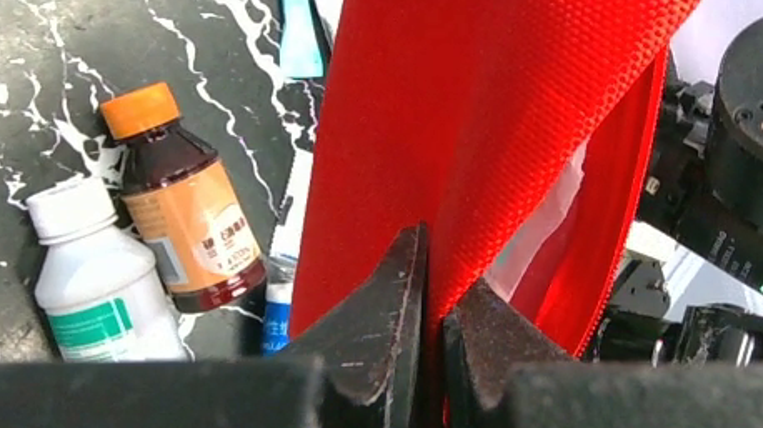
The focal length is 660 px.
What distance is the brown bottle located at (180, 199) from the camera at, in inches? It's roughly 10.7 in from the lens.
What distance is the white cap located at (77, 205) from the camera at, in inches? It's roughly 10.0 in from the lens.
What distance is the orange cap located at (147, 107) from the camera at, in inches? It's roughly 10.7 in from the lens.
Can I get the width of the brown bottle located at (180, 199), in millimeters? The brown bottle located at (180, 199): about 41 mm.
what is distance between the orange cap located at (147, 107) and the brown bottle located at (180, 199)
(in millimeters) I'd say 40 mm.
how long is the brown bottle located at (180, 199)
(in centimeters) About 9.9 cm, I think.
